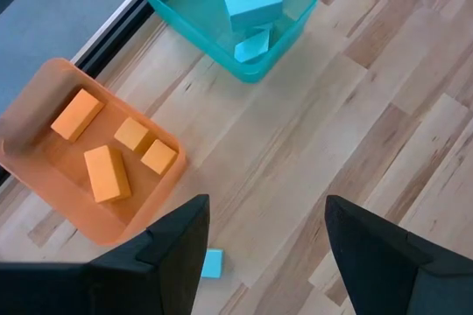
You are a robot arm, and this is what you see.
- the orange bin near 17,157 horizontal side vs hand: left
- distance from fingertips to the teal bin near 236,64 (inches): 9.0
- jaw tips to the orange bin near 17,157 forward along the approach axis (inches): 8.2
- the small teal block near 212,262 vertical offset from gripper line, tool frame (inches): 6.1 down
- the small teal block near 212,262 offset from gripper (L/R) (inches): 1.9 to the left
- forward gap from fingertips along the gripper's axis to the small teal block near 212,262 (inches): 6.2
